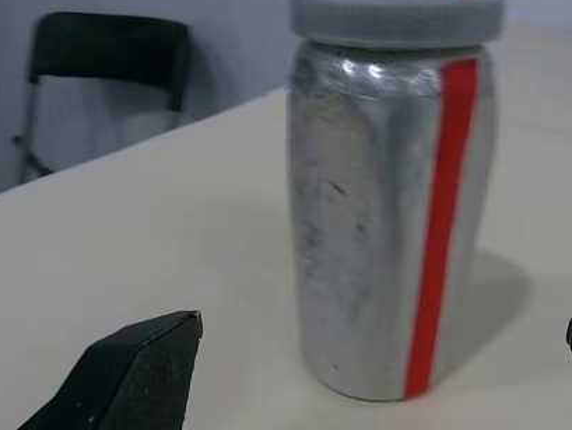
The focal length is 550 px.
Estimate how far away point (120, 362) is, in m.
0.073
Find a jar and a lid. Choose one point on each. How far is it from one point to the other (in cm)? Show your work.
Jar: at (388, 224), depth ≈ 14.3 cm
Lid: at (396, 14), depth ≈ 12.1 cm
Gap in the image plane ≈ 4.4 cm
Depth gap = 14.3 - 12.1 = 2.2 cm
Distance = √(gap in the image plane² + depth gap²) = √(4.4² + 2.2²) = 4.9 cm
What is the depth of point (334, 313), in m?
0.163
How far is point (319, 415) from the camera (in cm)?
17.6
